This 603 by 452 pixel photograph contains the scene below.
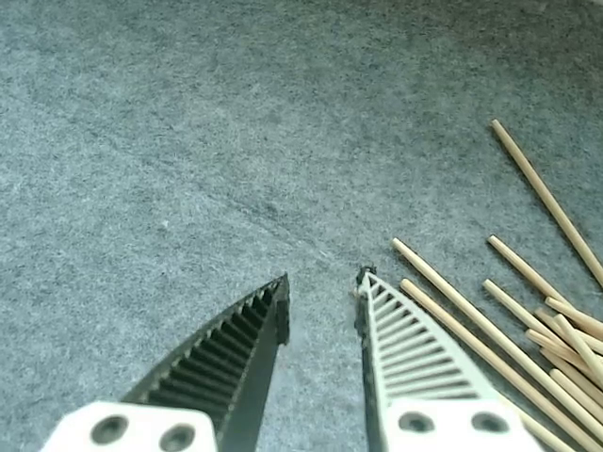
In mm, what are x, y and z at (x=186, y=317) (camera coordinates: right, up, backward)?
(-58, -47, -215)

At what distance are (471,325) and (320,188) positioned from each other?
11.1cm

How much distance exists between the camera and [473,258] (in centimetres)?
23.7

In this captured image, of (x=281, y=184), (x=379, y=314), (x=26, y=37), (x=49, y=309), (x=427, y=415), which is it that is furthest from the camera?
(x=26, y=37)

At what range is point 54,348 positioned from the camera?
205mm

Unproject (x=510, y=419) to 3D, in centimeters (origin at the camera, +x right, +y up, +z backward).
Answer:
(3.7, -3.4, -7.5)

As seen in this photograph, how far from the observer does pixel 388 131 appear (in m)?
0.27

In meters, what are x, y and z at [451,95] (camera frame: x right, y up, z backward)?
(0.102, 0.088, -0.289)

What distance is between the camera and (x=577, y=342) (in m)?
0.21

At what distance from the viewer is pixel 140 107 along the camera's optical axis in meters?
0.27

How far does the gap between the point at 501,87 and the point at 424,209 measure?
0.387 feet

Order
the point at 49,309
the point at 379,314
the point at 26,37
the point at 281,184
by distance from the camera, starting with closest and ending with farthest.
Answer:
the point at 379,314 → the point at 49,309 → the point at 281,184 → the point at 26,37

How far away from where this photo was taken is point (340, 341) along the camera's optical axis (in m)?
0.21

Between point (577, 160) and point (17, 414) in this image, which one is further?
point (577, 160)

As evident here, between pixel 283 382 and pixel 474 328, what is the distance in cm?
10.2

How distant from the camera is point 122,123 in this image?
266 mm

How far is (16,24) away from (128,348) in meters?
0.25

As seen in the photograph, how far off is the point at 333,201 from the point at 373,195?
0.03m

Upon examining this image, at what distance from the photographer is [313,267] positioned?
23.0cm

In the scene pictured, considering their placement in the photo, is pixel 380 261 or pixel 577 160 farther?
pixel 577 160

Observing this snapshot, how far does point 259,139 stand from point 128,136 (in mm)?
80

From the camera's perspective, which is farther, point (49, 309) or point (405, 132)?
point (405, 132)

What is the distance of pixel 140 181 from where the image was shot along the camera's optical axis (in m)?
0.25
